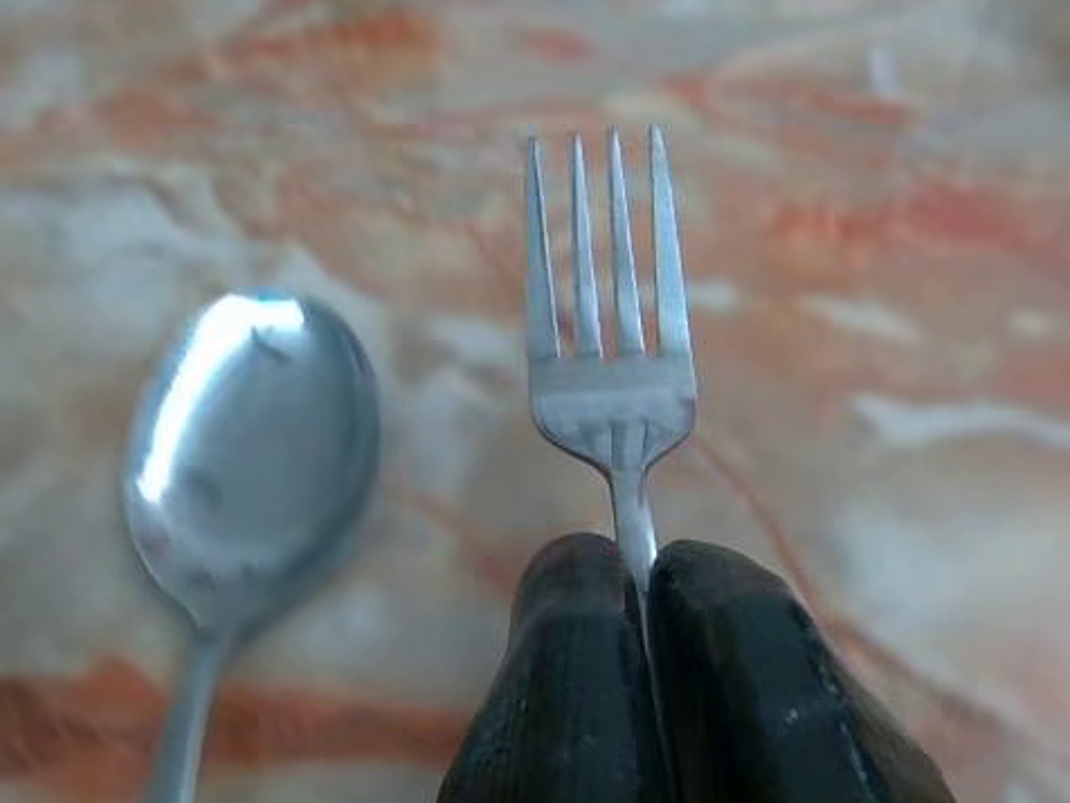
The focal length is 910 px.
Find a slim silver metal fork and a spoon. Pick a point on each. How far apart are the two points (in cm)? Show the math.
Slim silver metal fork: at (619, 408), depth ≈ 13.2 cm
Spoon: at (255, 446), depth ≈ 13.5 cm
Difference in the image plane ≈ 5.4 cm
Depth difference = 13.5 - 13.2 = 0.3 cm
Straight-line distance = √(difference in the image plane² + depth difference²) = √(5.4² + 0.3²) = 5.4 cm
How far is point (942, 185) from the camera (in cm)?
19.4
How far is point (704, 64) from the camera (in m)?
0.234
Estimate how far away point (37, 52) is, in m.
0.257
